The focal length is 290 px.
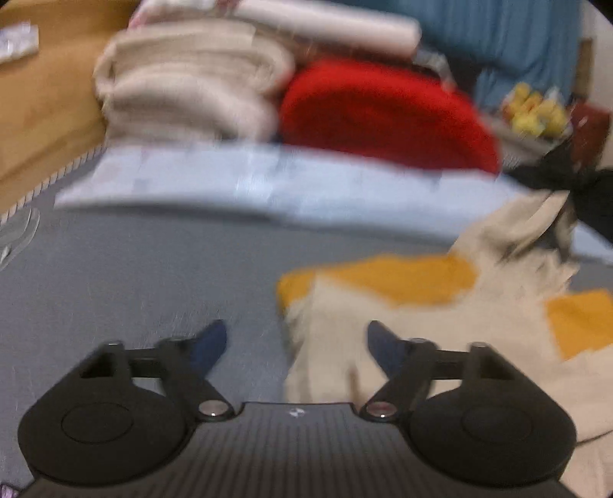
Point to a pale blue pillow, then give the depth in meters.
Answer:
(267, 184), 0.483 meters

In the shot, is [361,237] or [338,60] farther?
[338,60]

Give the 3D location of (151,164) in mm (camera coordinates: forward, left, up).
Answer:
(544, 343, 204)

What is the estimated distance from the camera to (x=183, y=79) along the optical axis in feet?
1.73

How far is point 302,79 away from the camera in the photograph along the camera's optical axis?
1.793ft

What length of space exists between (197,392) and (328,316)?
0.580ft

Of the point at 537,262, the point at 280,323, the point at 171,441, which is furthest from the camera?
the point at 537,262

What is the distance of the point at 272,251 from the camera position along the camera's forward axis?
0.41 metres

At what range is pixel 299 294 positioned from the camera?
0.972ft

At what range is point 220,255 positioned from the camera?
396 mm

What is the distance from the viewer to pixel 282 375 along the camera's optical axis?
26.8 cm

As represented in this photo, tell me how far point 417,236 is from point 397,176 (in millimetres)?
144

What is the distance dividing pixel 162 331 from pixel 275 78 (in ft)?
1.89

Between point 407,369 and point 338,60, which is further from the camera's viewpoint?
point 338,60

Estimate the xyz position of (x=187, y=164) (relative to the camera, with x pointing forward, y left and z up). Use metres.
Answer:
(0.529, 0.243, 0.189)

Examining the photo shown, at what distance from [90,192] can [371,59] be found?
0.72 meters

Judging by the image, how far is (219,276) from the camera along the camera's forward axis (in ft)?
1.20

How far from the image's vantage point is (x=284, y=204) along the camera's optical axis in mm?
453
